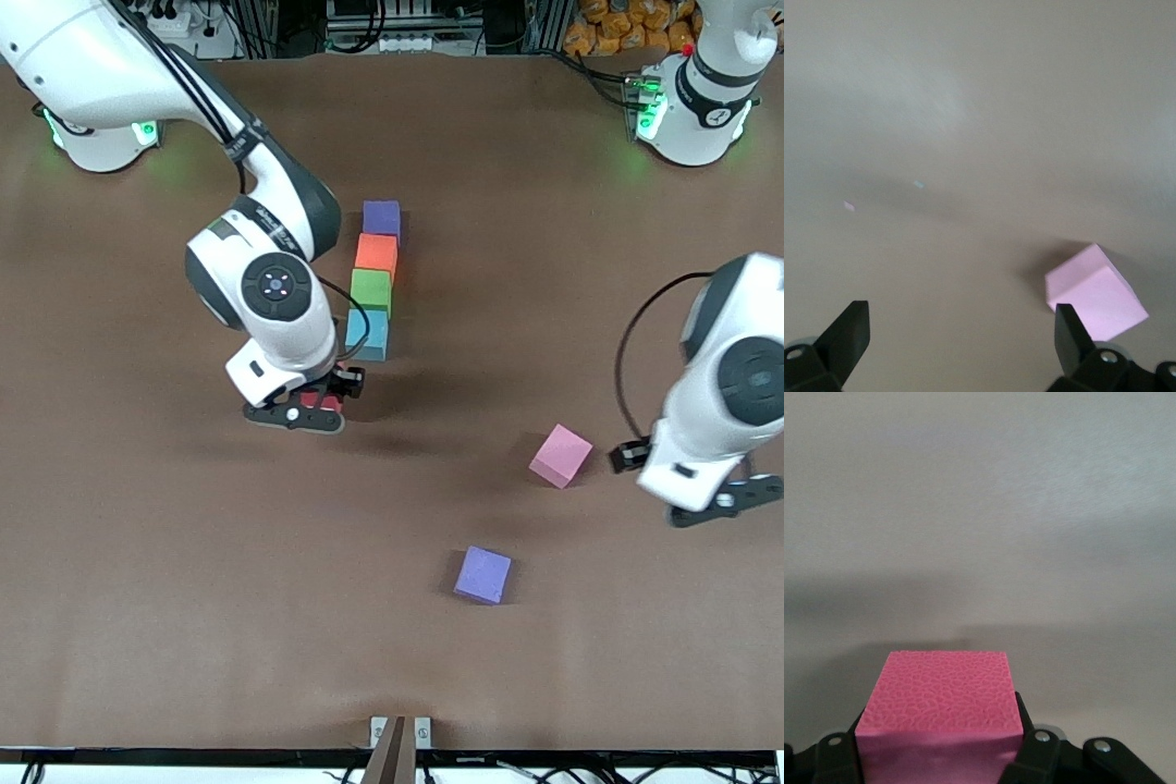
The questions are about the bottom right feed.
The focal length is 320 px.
- Report the point-to-point distance between point (1073, 664) and the red block located at (938, 702). Report lengths in cm. Reply in plain English.
- As the crow flies, point (1073, 664) to the red block located at (938, 702) is 13.8 cm.
- Report the point-to-point distance between point (816, 658) and point (934, 487). Report lengths in cm. Reply in plain English.
- As the crow flies, point (816, 658) to point (934, 487) is 14.9 cm.
- Report the point-to-point distance between point (1122, 419) and point (907, 442). Report lengths in cm. Reply in plain English.
- As the crow flies, point (1122, 419) to point (907, 442) is 14.2 cm.
- Report the point-to-point distance between point (794, 510) and point (1103, 425). Report lengths in cm. Reply in plain English.
- As the crow flies, point (794, 510) to point (1103, 425) is 21.4 cm.
- Is the distance from the camera to point (1122, 419) smaller than the distance from the camera to the red block located at (938, 702)? (Y/N)
- N
- Is point (934, 487) more than 12 cm from where the picture was taken? (Y/N)
- Y
